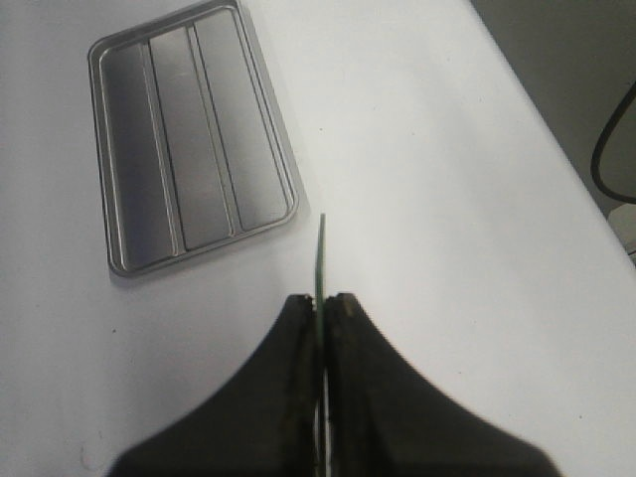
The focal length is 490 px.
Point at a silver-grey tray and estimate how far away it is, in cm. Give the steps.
Pixel: (195, 154)
Edge pixels: (99, 160), (275, 105)
Size in the image = sqrt((275 - 99)**2 + (160 - 105)**2) = 184 px
True size ~ 14.8 cm
Distance = focal length * true size / size in the image = 490 * 14.8 / 184 = 39.4 cm
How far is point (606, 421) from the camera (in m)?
0.27
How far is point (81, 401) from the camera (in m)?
0.33
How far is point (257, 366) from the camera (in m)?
0.09
